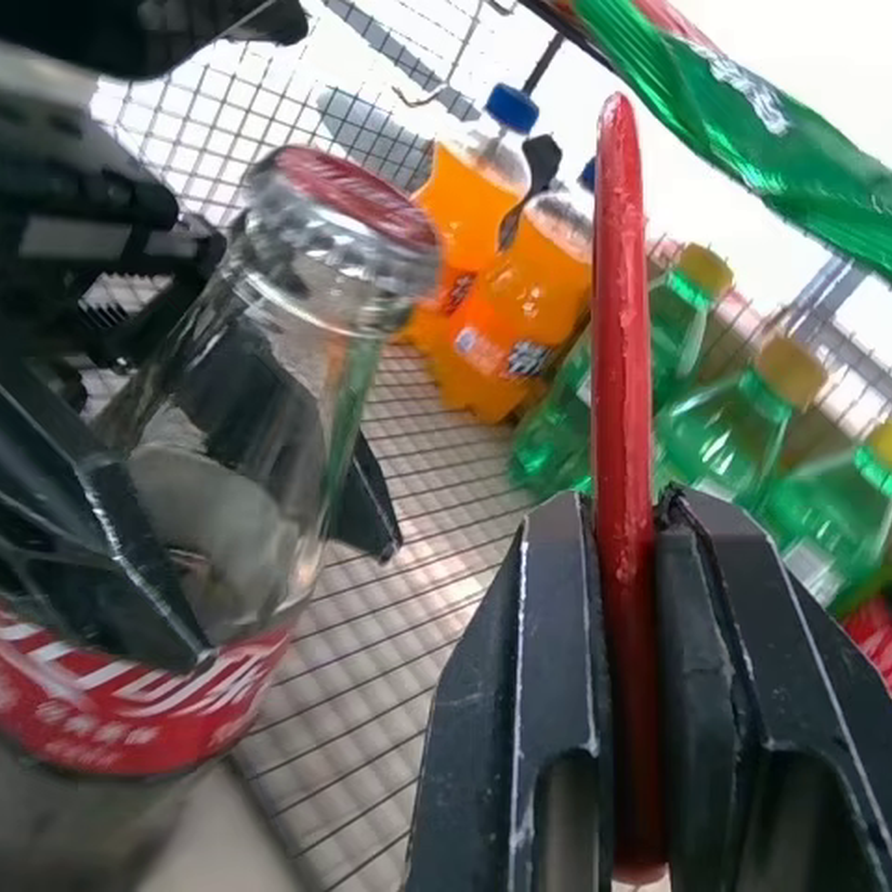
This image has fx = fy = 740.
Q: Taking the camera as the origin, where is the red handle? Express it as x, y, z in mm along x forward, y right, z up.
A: (78, 8, 5)
